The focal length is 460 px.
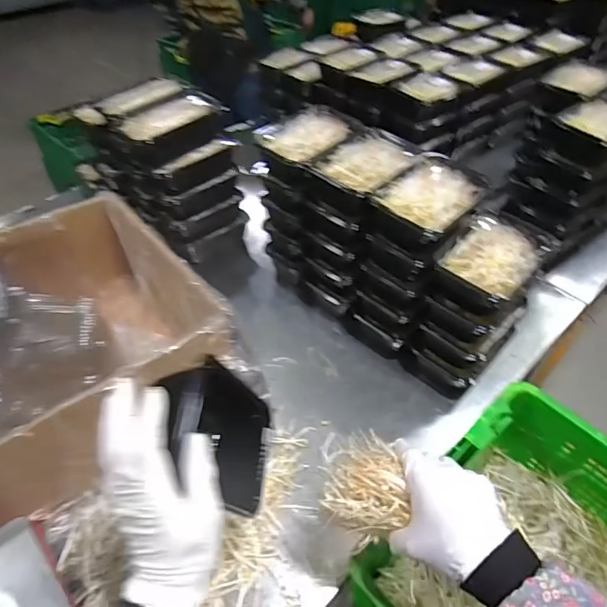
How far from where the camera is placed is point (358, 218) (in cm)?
72.3

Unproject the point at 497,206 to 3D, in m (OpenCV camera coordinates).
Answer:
(0.490, -0.244, 1.147)

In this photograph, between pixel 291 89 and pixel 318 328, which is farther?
pixel 291 89

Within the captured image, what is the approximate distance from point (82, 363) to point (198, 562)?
0.366 meters

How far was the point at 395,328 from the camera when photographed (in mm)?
794

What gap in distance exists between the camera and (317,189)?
2.508 ft

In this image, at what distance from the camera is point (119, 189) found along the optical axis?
105.4cm

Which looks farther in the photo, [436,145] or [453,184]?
[436,145]

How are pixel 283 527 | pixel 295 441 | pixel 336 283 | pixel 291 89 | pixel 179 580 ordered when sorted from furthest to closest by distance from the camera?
pixel 291 89 > pixel 336 283 > pixel 295 441 > pixel 283 527 > pixel 179 580

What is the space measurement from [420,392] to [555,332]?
0.344 meters

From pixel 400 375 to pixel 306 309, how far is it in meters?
0.235

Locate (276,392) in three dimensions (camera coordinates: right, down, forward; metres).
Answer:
(-0.046, 0.152, 0.783)

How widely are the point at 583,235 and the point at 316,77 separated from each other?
788 millimetres

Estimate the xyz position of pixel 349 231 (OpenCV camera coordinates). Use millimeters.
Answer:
(75, -117, 746)

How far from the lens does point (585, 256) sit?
1096 millimetres

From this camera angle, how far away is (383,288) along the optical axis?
0.763m

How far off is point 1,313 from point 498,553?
709 millimetres

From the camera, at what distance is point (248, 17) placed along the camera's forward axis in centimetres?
162.4

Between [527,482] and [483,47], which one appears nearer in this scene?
[527,482]

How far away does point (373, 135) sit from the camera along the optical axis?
786 mm

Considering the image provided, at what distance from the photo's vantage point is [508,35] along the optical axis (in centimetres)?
137.4

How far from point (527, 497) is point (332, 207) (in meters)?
0.566

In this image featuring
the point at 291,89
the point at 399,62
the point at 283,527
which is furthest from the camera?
the point at 291,89
